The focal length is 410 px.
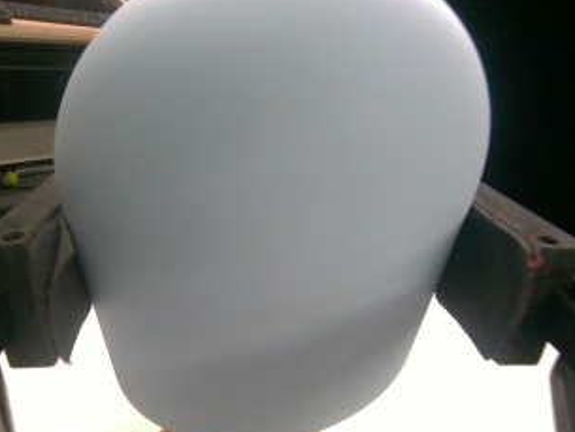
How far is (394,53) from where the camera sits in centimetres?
6.4

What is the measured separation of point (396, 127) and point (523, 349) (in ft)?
0.17

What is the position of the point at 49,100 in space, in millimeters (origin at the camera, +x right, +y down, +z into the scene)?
(-870, -423, 1414)

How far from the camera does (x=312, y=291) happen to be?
0.07 meters

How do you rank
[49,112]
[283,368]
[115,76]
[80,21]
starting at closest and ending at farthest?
[115,76], [283,368], [80,21], [49,112]

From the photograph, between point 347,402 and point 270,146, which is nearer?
point 270,146

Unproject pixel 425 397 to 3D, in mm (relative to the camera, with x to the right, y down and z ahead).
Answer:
(96, 128, 297)

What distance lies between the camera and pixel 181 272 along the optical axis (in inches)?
2.78

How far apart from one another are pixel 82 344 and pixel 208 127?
263mm

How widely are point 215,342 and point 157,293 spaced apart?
0.050 feet

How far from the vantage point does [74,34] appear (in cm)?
97.8

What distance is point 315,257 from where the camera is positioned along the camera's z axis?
0.07 m

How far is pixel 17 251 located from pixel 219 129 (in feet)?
0.14

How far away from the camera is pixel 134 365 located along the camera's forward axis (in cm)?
8.7

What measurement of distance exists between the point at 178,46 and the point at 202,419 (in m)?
0.08

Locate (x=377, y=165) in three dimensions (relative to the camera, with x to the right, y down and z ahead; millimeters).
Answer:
(14, -8, 68)

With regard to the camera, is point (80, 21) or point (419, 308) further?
point (80, 21)

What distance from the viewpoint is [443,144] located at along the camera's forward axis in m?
0.07

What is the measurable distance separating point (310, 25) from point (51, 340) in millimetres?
71

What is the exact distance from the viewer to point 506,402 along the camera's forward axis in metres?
0.31

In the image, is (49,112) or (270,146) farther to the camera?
(49,112)

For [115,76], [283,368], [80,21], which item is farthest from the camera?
[80,21]

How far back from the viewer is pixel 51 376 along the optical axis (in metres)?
0.24
